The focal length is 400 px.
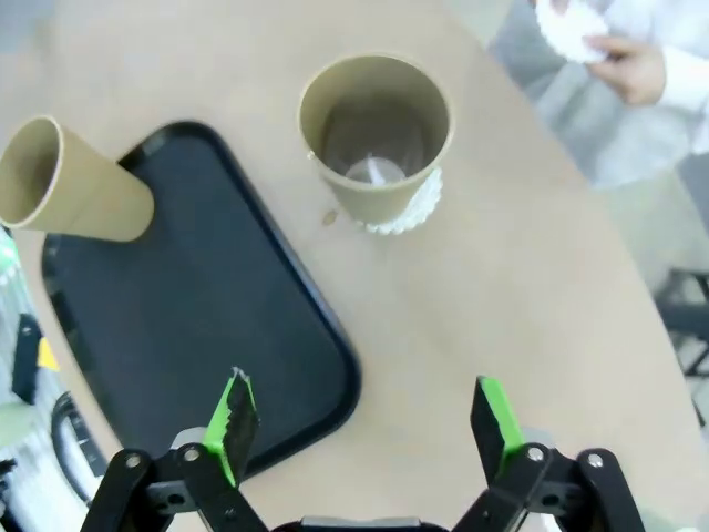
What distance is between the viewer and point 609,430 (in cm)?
33.5

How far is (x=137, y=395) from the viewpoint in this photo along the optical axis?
0.351m

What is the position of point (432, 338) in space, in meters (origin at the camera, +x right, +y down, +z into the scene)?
(0.064, 0.054, 0.348)

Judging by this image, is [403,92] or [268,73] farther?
[268,73]

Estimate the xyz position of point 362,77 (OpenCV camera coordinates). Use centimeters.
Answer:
(0.1, -12.1, 22.4)

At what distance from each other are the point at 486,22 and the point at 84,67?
1.402m

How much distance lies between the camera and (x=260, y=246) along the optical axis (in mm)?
355

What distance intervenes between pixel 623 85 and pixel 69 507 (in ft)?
3.221

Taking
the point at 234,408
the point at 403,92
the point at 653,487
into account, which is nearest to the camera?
the point at 234,408

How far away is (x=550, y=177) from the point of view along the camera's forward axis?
354mm

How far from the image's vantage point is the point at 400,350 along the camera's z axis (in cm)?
34.8

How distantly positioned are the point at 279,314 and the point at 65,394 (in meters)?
0.439

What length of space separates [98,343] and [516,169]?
18.02 inches

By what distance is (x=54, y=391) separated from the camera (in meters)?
0.501

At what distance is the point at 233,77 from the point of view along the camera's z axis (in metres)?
0.373

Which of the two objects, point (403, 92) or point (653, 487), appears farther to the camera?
point (653, 487)

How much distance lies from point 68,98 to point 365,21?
38.3cm

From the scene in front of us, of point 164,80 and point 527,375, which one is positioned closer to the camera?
point 527,375

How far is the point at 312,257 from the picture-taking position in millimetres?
356

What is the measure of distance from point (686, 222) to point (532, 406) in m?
1.495

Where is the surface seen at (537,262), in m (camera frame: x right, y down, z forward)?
(0.165, -0.014, 0.349)

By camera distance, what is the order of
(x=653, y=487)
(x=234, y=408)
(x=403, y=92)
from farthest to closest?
(x=653, y=487) → (x=403, y=92) → (x=234, y=408)

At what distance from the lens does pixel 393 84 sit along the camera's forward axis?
0.231 m
